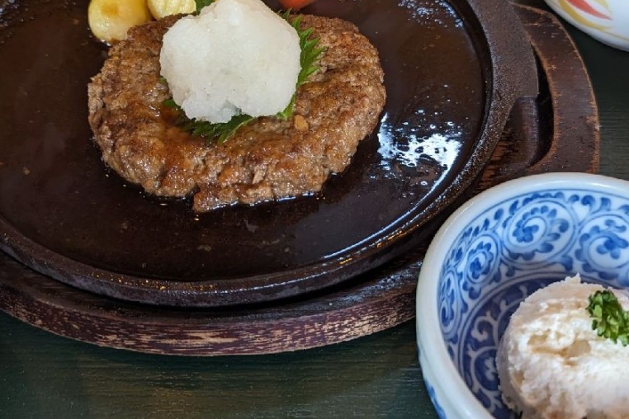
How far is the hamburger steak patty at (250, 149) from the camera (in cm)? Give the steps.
Endpoints: (87, 116), (384, 108)
Actual size ≈ 11.3 cm
Size in the image = √((384 − 87)² + (116 − 108)²) = 297 px
Focal length ≈ 870 px
Depth = focal length × actual size / size in the image = 870 × 11.3 / 297 = 33.1 cm
